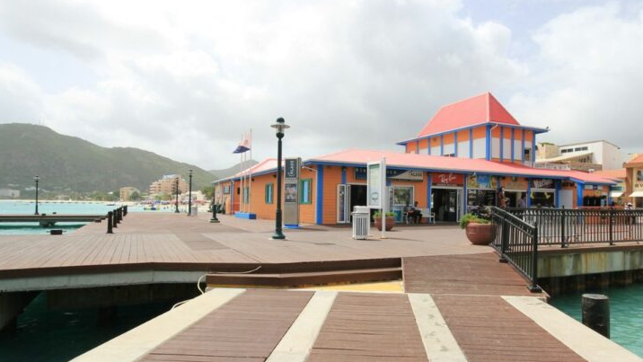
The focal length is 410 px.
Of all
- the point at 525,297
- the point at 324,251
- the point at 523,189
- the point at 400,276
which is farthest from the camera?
the point at 523,189

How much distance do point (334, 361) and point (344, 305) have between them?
6.59ft

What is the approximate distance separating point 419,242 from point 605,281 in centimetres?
601

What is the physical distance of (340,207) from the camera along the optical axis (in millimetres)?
22072

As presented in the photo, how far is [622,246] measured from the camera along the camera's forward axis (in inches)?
413

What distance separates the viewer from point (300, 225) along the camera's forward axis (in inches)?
803

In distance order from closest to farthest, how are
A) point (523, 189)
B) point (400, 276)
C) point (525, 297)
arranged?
point (525, 297), point (400, 276), point (523, 189)

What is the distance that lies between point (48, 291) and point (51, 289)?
927mm

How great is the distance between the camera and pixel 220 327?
470 centimetres

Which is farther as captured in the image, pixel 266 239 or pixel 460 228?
pixel 460 228

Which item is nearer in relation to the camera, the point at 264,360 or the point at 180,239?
the point at 264,360

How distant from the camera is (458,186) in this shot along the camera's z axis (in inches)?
978

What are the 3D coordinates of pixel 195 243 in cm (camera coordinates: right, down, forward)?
(-346, 176, 1141)

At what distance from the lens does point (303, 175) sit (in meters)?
23.0

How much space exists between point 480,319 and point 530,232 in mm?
2987

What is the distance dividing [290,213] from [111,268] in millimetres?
12195

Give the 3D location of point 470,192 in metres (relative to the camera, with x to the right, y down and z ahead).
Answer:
(9.34, 0.76, 25.11)

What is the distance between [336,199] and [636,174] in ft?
137

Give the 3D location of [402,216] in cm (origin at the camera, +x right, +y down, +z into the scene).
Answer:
(467, 208, 2303)

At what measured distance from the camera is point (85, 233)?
15548 millimetres

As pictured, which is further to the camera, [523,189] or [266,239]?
[523,189]

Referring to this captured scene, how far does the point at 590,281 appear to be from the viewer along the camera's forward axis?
12.0m

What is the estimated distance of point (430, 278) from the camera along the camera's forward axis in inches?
286
